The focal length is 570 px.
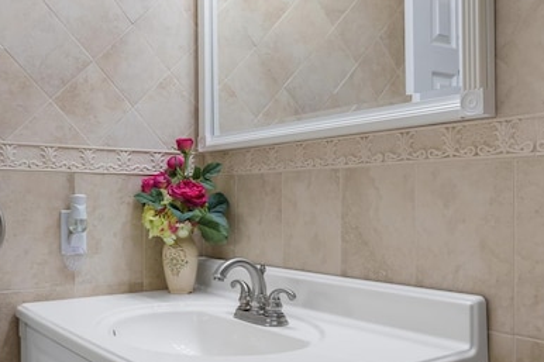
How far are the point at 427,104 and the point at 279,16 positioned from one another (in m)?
0.58

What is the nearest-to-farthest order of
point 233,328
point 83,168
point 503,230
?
1. point 503,230
2. point 233,328
3. point 83,168

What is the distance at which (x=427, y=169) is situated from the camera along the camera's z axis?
1.15 metres

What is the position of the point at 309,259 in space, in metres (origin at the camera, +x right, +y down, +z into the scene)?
(0.09, 0.19, 1.38)

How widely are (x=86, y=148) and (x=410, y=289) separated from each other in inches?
35.8

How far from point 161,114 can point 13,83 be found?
0.42 metres

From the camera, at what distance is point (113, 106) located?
156 cm

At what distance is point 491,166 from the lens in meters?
1.05

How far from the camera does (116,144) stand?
1563mm

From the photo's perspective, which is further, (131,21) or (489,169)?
(131,21)

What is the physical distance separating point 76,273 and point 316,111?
29.9 inches

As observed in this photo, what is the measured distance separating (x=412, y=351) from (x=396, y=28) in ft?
2.15

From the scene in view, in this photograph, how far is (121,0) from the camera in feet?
5.22

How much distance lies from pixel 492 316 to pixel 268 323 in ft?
1.41

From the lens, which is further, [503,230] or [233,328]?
[233,328]

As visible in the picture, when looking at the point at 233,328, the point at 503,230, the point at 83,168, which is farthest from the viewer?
the point at 83,168

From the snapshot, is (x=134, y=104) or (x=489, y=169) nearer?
(x=489, y=169)

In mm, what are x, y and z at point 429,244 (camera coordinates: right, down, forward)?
(305, 125, 1140)

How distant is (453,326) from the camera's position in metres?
1.03

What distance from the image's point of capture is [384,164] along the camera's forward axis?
48.5 inches

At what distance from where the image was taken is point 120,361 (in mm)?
903

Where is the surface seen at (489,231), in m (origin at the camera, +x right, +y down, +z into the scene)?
(0.39, 0.09, 1.05)

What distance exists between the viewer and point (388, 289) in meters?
1.15
